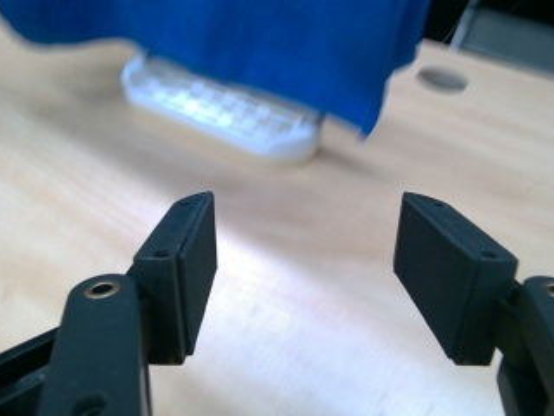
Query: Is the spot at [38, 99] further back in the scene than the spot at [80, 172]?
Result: yes
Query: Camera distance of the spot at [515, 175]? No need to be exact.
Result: Roughly 28 centimetres from the viewpoint.
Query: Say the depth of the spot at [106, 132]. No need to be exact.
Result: 28 centimetres.
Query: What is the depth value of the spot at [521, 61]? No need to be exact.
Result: Roughly 137 centimetres from the viewpoint.
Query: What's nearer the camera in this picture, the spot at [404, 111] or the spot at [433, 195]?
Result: The spot at [433, 195] is the nearer one.
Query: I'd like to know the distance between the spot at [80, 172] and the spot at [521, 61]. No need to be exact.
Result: I'd say 161 centimetres.
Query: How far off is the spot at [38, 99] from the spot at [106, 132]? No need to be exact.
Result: About 8 centimetres apart.
